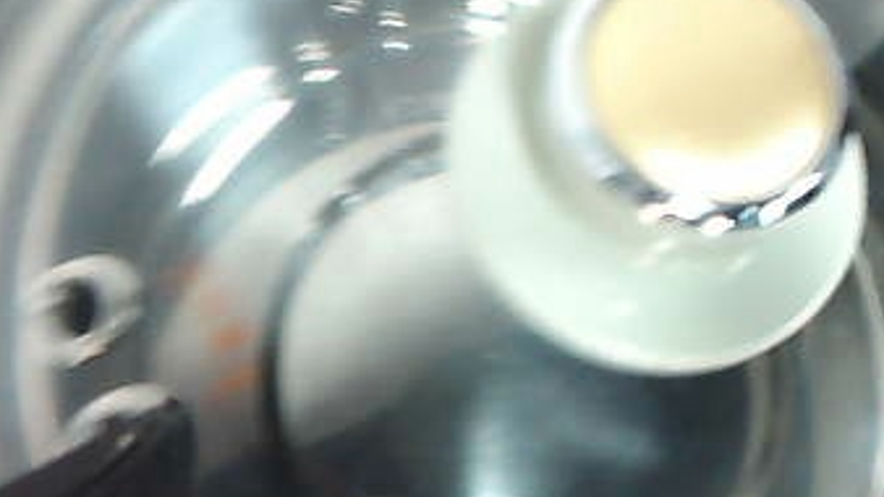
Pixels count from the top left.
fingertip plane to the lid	4.9 cm
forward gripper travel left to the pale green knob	5.0 cm
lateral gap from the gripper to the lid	Left 1.0 cm
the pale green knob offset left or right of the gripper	Right 1.7 cm
